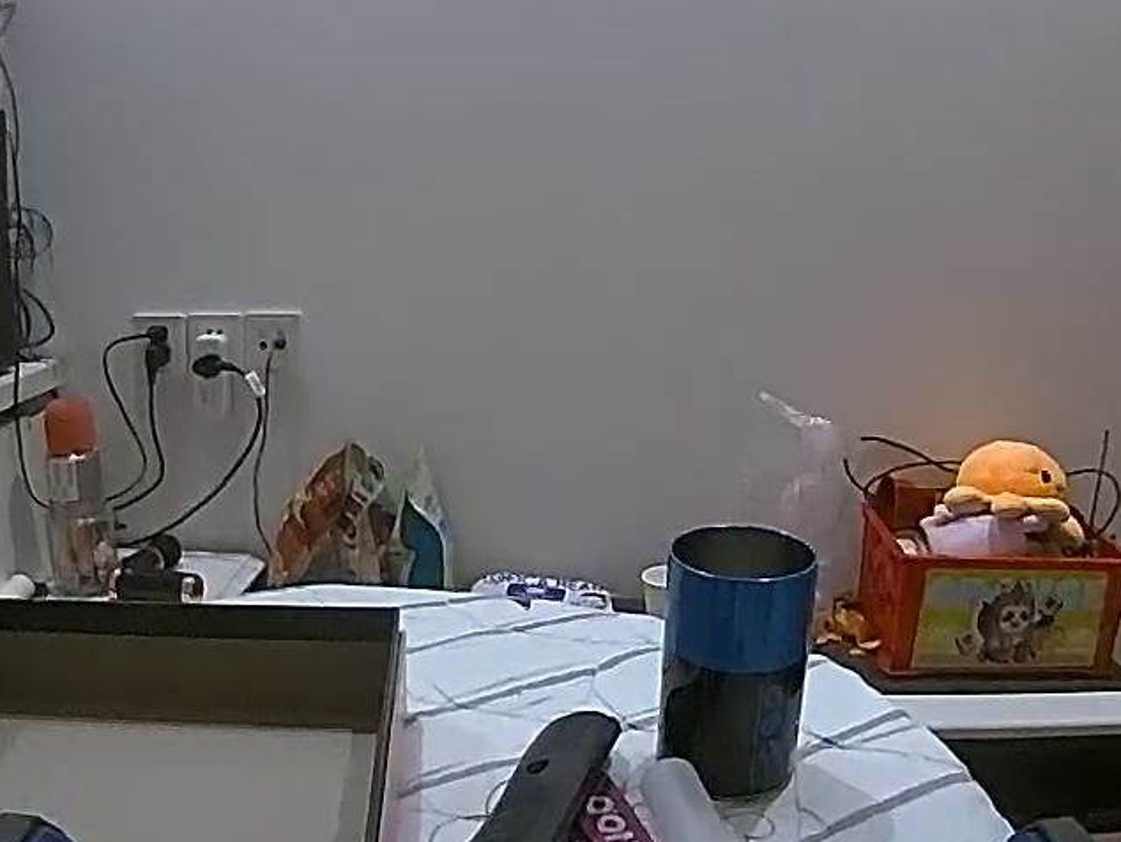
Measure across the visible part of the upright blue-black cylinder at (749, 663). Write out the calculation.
Physical span: about 6.2 cm
Edge pixels: (662, 657), (804, 668)
Span in pixels = sqrt((804 - 662)^2 + (668 - 657)^2) = 142 px
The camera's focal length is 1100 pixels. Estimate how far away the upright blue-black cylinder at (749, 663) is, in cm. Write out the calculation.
Distance = focal length * physical span / span in pixels = 1100 * 6.2 / 142 = 48.0 cm
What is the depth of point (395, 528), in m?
1.367
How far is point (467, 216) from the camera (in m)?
1.366
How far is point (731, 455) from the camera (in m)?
1.434
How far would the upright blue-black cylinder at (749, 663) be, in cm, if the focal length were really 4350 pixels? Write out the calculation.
Distance = focal length * physical span / span in pixels = 4350 * 6.2 / 142 = 189.9 cm
